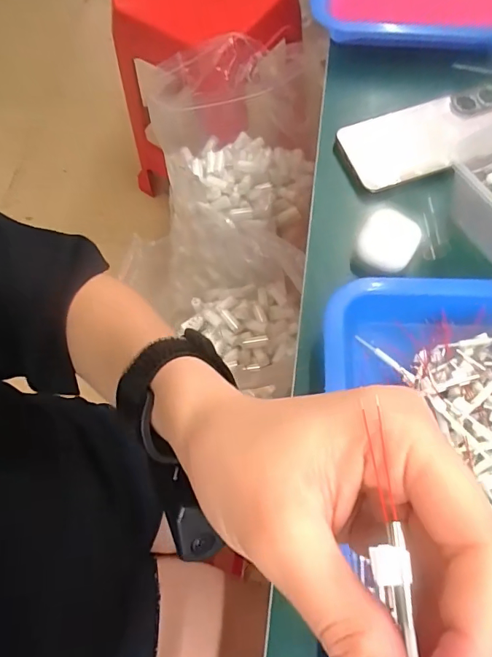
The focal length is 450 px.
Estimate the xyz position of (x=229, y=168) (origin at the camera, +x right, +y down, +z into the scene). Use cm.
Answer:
(-2.8, -29.3, 86.3)

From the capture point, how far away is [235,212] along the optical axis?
0.82 meters

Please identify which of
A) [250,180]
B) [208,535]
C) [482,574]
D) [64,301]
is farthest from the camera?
[250,180]

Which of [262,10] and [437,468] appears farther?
[262,10]

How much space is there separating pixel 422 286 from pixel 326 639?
0.27 m

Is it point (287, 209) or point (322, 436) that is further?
point (287, 209)

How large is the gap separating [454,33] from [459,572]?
1.683 ft

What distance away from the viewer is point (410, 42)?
458mm

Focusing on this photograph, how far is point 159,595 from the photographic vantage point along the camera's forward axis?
465 mm

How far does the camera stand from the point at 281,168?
90.7cm

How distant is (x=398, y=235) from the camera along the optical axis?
0.36m

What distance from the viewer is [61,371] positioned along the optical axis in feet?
0.98

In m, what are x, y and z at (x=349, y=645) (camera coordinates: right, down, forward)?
(0.024, 0.073, 0.097)

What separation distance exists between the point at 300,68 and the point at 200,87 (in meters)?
0.23

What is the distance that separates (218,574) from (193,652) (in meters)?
0.09

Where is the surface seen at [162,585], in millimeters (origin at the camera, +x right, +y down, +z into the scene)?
(-93, 285, 483)

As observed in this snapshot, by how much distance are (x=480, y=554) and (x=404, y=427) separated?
3.3cm

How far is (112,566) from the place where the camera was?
428 millimetres

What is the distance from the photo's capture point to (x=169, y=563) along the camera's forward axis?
0.50 metres

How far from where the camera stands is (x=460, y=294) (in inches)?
12.76

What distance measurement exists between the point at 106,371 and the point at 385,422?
239 mm

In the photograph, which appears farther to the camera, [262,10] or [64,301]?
[262,10]

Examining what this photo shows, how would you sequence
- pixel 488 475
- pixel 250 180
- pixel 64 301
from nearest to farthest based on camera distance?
pixel 488 475 → pixel 64 301 → pixel 250 180
